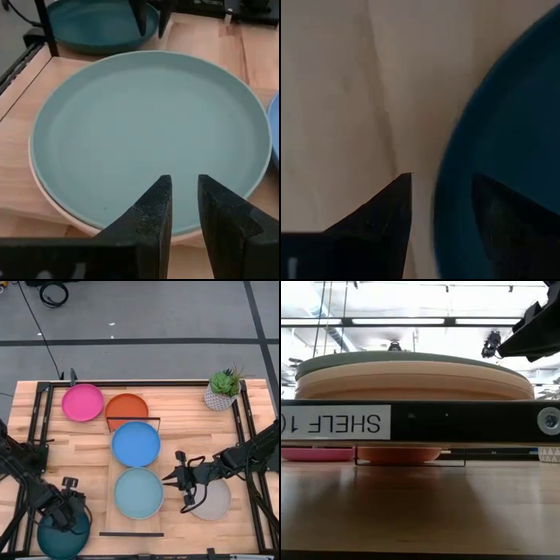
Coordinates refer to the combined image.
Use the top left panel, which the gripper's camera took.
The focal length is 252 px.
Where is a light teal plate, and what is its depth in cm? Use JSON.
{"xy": [149, 133], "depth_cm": 23.4}
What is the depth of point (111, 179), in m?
0.199
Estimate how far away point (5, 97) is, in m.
0.318
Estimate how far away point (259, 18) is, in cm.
49.4
